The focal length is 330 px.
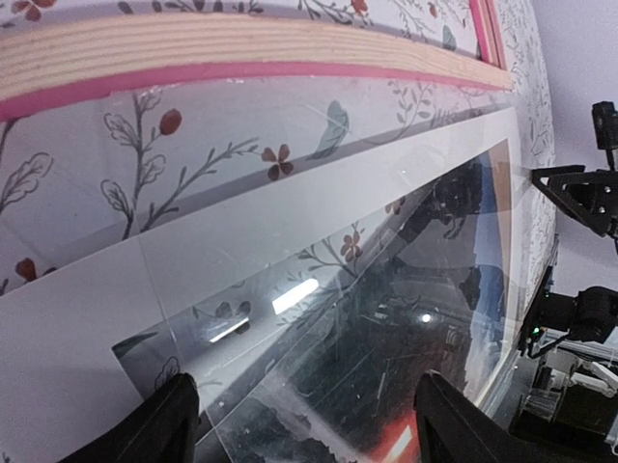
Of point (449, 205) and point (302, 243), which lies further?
point (449, 205)

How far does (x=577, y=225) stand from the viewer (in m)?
0.533

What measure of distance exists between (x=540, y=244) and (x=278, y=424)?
496 mm

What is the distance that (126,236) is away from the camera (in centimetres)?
8.0

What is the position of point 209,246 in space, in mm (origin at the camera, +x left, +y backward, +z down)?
(29, -95, 6)

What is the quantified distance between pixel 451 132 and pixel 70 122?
18.6 centimetres

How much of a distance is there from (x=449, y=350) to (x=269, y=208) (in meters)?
0.185

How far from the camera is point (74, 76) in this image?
6.1 centimetres

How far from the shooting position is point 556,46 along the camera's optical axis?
1.361ft

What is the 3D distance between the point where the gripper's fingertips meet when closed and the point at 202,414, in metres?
0.040

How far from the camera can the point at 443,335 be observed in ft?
0.663

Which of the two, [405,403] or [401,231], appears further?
[405,403]

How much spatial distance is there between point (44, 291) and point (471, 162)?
0.232 meters

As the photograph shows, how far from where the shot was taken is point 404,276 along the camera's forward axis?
0.161 meters

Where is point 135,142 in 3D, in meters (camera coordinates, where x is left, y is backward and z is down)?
(0.046, -0.079, -0.023)

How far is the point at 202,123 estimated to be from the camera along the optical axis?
9.0 cm

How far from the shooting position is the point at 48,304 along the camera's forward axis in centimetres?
6.6

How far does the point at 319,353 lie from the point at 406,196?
0.084 metres

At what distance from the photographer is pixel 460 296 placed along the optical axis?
0.690ft

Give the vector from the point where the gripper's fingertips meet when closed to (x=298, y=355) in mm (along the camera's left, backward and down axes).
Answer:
(3, -29, -1)

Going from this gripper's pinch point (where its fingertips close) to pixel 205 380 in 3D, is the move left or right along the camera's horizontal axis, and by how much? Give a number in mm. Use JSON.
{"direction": "left", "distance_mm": 34}

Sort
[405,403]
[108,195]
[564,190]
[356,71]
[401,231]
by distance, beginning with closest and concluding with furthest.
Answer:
1. [108,195]
2. [356,71]
3. [401,231]
4. [405,403]
5. [564,190]

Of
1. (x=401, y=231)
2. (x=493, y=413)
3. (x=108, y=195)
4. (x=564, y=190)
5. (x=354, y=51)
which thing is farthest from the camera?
(x=493, y=413)

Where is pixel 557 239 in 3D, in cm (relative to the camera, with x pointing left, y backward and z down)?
(-55.3, -57.8, 2.8)

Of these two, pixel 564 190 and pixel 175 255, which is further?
pixel 564 190

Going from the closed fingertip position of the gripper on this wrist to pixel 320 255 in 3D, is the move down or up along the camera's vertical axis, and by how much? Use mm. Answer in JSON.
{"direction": "up", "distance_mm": 41}

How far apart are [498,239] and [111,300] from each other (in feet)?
0.923
